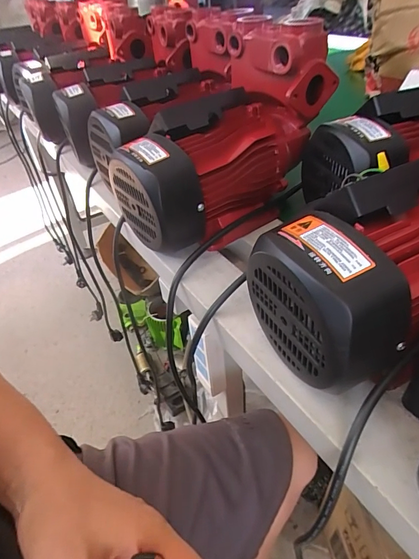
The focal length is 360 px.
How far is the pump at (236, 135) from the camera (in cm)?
42.1
